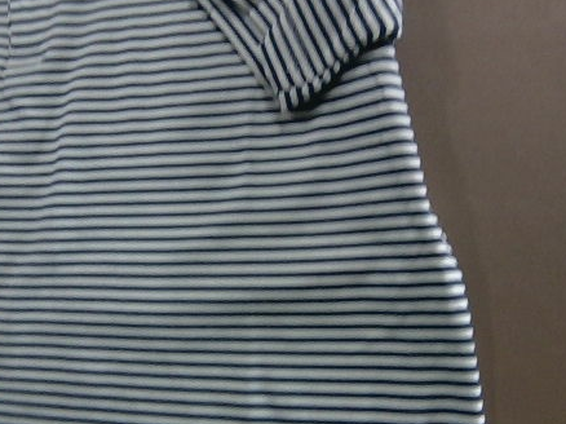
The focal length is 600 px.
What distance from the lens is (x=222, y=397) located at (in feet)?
0.937

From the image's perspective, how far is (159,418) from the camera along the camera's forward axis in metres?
0.294

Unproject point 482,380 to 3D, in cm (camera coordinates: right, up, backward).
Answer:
(8.9, -7.5, -25.9)

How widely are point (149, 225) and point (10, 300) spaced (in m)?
0.089

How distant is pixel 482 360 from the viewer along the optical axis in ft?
0.855

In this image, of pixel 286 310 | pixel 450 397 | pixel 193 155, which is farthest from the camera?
pixel 193 155

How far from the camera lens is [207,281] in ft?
0.965

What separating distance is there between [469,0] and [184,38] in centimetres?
14.6

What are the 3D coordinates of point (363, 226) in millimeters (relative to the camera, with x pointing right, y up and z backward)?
(38, -7, -278)

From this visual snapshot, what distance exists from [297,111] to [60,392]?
0.189 metres

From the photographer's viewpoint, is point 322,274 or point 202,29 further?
point 202,29

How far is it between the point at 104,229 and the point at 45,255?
36mm

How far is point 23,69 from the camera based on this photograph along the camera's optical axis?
345 millimetres

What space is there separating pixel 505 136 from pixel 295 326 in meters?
0.132

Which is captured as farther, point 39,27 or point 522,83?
point 39,27

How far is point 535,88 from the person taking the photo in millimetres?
269

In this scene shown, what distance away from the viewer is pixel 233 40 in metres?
0.309

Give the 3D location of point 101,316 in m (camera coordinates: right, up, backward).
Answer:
(-0.093, -0.053, -0.309)

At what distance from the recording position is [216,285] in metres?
0.293

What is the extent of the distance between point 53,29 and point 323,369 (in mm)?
236

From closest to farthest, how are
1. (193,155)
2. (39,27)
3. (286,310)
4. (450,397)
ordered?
(450,397) → (286,310) → (193,155) → (39,27)

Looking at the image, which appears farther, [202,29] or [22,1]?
[22,1]

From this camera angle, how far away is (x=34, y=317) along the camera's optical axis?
321mm
